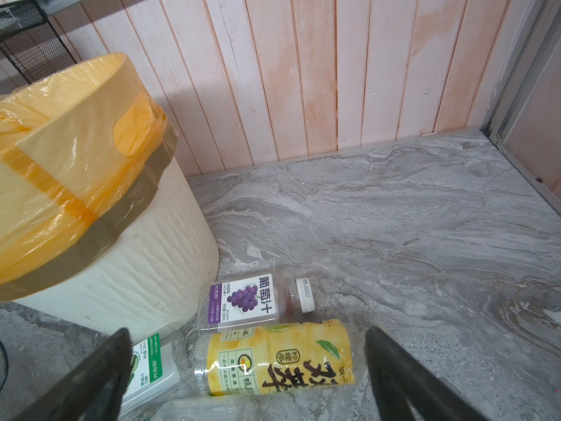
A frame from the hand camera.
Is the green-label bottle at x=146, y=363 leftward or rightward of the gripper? Left.
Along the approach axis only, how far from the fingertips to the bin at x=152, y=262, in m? 0.150m more.
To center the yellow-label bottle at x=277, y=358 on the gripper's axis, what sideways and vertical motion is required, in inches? It's 1.3in to the right and 6.0in down in the gripper's frame.
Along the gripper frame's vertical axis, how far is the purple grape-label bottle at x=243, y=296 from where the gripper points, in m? Go 0.158m down.
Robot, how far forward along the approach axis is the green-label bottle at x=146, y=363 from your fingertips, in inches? About 4.8in.
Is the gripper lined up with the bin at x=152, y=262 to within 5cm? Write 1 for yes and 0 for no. 0
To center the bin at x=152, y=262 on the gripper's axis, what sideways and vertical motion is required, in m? The sideways and vertical offset from the gripper's axis to the bin at x=152, y=262 is 0.104m to the left and 0.085m down.
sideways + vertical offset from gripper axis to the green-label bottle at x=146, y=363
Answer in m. Aligning the claw with the green-label bottle at x=146, y=363 in the gripper frame takes 0.125m to the left and 0.213m down.
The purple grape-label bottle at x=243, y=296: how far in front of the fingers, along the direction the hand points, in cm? The purple grape-label bottle at x=243, y=296 is 17.1cm ahead.
